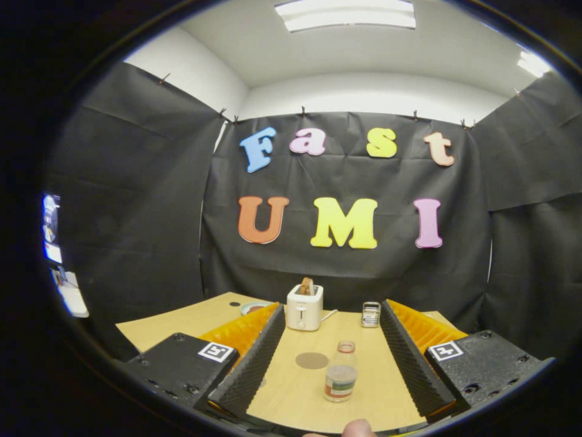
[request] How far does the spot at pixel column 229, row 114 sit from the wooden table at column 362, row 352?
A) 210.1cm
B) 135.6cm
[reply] A
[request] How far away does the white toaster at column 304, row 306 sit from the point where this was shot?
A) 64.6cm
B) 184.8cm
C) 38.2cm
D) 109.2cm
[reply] A
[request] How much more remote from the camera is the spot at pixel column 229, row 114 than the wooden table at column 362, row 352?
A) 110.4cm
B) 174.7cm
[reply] A
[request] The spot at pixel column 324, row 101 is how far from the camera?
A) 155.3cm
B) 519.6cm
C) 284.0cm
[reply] A
